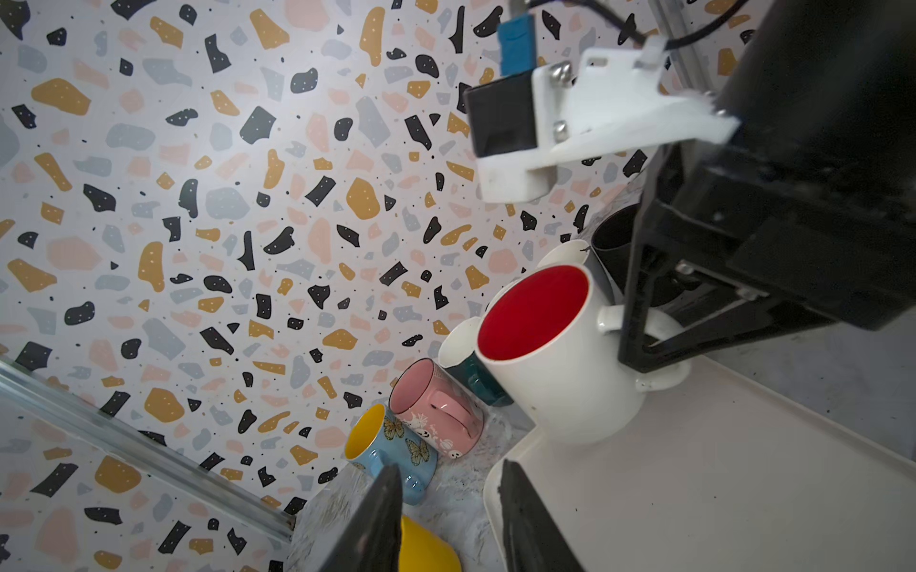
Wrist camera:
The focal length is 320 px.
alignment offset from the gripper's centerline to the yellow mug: 2.2 centimetres to the left / 26.4 centimetres down
